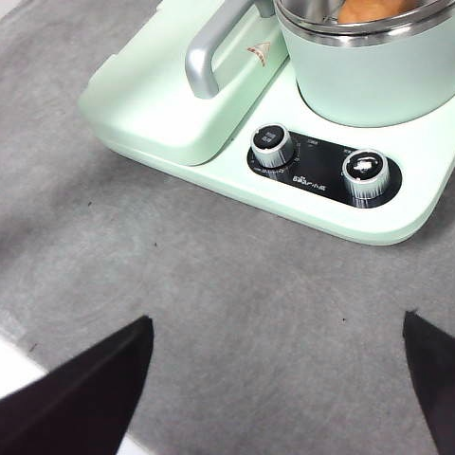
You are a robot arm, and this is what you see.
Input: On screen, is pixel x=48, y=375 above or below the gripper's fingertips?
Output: Below.
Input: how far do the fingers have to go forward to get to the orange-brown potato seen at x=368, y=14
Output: 23.4 centimetres.
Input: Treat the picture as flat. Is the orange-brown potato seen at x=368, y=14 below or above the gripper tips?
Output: Above.
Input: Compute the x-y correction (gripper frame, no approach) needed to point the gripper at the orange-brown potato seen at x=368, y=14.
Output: 6.4 centimetres right and 10.2 centimetres up.
